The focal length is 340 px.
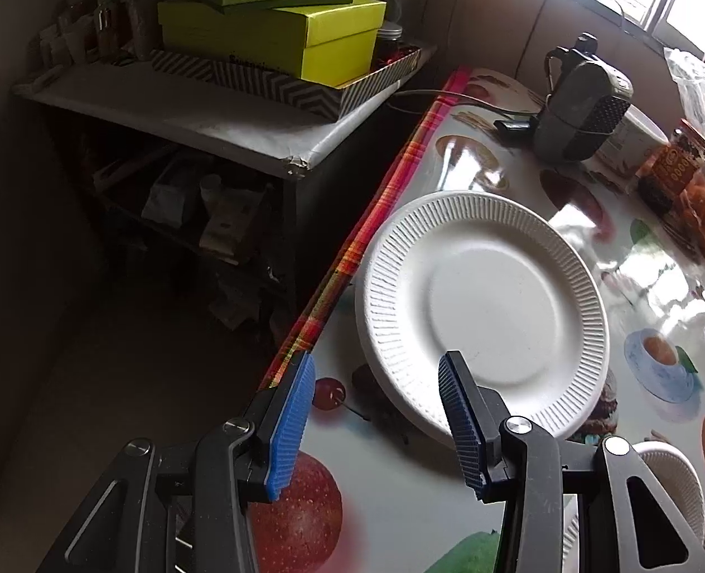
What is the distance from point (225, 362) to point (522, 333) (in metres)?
0.721

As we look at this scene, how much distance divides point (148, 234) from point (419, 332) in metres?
0.731

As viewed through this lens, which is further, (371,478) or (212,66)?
(212,66)

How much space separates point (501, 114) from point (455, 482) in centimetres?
40.1

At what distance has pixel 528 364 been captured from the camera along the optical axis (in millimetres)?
183

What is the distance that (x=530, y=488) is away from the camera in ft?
0.172

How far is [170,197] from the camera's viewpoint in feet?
1.667

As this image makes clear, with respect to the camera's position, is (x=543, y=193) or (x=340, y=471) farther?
(x=543, y=193)

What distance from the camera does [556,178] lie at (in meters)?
0.304

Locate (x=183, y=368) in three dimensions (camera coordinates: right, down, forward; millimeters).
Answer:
(-411, 200, 742)

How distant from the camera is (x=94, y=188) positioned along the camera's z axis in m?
0.553

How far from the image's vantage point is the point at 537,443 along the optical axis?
2.60 inches

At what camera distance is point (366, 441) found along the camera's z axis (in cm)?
15.6

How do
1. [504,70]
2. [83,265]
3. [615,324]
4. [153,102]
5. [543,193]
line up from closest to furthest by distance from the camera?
[615,324] → [543,193] → [153,102] → [504,70] → [83,265]

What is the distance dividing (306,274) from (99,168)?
529 mm

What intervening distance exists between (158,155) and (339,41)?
0.497m

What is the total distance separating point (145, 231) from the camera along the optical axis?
68.4 cm

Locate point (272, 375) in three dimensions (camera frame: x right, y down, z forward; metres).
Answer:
(-0.042, 0.046, 0.171)

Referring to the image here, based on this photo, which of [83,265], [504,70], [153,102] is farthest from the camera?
[83,265]

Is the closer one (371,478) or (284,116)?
(371,478)

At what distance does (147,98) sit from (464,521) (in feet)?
1.615

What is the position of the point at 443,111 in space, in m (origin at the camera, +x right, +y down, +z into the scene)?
(0.101, -0.196, 0.341)

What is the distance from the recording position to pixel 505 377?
17.8 cm
